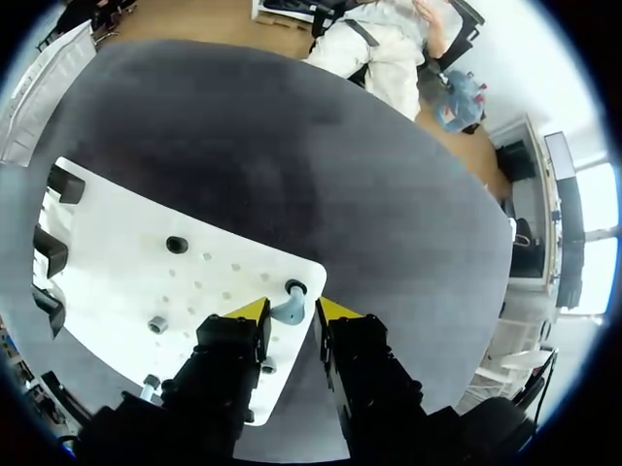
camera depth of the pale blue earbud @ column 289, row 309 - 3.9 inches
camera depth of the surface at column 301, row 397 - 5.1 inches
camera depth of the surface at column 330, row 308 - 3.8 inches
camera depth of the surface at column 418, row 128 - 7.2 inches
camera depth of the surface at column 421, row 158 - 7.0 inches
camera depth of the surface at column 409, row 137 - 7.0 inches
